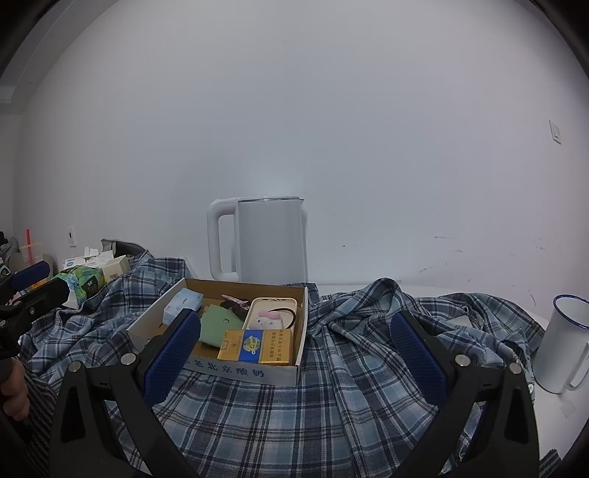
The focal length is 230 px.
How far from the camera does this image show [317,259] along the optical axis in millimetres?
537

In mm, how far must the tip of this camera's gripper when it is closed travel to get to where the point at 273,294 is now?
265

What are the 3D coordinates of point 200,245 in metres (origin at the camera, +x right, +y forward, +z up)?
(-0.245, 0.563, 0.002)

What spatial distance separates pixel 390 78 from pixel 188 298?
2.107 ft

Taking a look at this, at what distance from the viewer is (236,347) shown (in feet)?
0.792

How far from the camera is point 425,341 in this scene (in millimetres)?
74

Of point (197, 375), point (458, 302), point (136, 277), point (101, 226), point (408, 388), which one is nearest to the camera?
point (408, 388)

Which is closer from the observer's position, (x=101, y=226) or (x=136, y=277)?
(x=136, y=277)

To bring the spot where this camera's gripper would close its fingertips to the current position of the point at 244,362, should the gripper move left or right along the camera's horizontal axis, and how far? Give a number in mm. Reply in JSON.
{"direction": "left", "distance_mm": 54}

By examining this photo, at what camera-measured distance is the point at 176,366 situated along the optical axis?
75 millimetres

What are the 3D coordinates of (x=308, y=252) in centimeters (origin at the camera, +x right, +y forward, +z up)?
(3.5, 53.6, -1.7)

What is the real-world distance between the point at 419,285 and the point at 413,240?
0.123m

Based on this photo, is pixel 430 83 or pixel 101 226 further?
pixel 101 226

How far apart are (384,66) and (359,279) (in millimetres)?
551

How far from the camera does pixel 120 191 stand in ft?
1.820

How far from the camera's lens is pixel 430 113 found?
413mm

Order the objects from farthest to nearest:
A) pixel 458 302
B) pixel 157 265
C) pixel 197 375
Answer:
pixel 157 265
pixel 458 302
pixel 197 375

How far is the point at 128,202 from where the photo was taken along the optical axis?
0.559 m

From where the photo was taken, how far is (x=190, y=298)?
32.2cm

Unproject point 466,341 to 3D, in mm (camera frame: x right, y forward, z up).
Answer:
(200, 187, -111)

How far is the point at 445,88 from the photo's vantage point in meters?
0.383

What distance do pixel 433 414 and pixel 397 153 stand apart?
0.501 metres

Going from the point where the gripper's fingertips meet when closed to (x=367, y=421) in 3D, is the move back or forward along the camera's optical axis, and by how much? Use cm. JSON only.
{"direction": "forward", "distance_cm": 2.4}

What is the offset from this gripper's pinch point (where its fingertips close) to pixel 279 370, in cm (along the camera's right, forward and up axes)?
(-1.6, 8.4, -9.5)

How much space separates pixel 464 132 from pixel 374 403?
2.044ft

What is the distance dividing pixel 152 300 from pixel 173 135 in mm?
431
